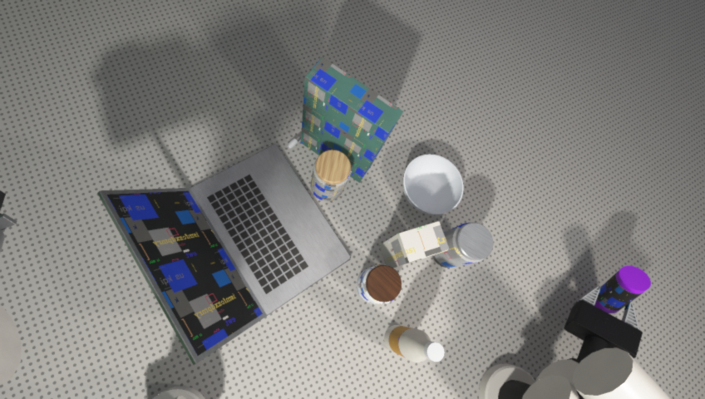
the spot at x=269, y=21 vs the bottle at x=622, y=288 farther - The spot at x=269, y=21
true distance the laptop at x=227, y=247 to the bottle at x=622, y=288 - 0.877 m
measured depth of the laptop at x=227, y=247 - 0.798 m
